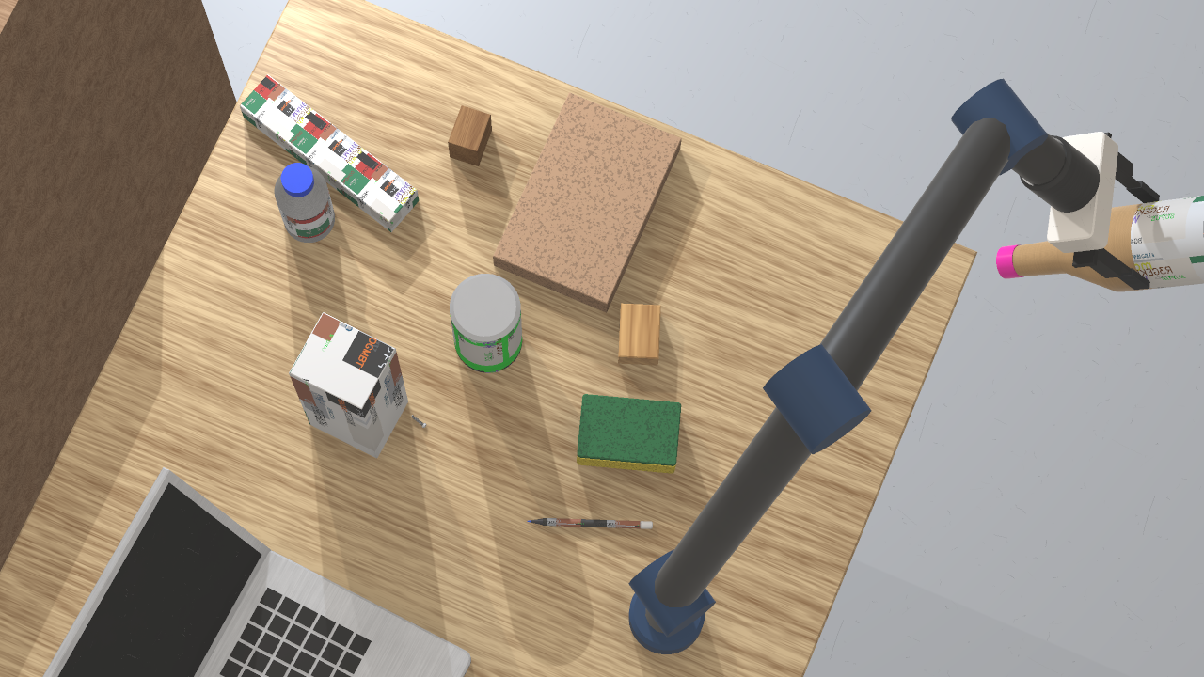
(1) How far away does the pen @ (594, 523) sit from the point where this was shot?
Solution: 2.39 metres
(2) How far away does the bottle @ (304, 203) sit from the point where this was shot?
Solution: 2.37 metres
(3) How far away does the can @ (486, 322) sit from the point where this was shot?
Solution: 2.32 metres
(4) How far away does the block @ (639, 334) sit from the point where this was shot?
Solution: 2.42 metres
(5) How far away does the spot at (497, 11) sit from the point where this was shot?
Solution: 3.41 metres
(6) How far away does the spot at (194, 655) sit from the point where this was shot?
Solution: 2.32 metres
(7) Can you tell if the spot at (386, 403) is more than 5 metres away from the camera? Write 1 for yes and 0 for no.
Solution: 0
